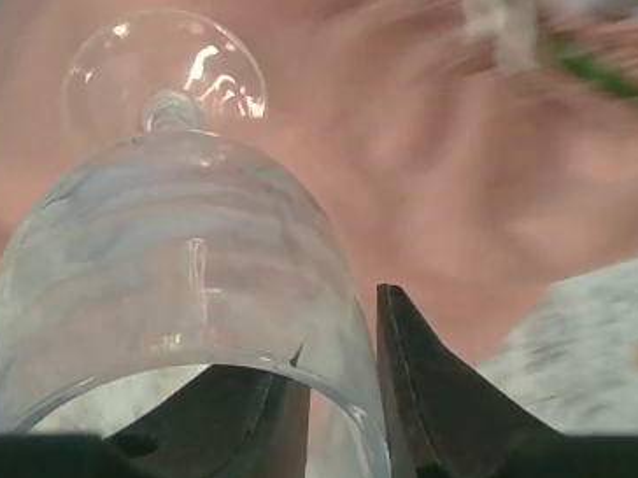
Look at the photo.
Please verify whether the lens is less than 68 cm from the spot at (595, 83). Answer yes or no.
yes

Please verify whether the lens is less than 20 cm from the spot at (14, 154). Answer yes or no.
no

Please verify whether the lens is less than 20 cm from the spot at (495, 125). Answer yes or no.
no

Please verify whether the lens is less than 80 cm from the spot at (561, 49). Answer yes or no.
yes

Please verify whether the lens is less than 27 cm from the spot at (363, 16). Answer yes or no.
no

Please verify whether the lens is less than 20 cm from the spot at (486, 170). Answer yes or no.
no

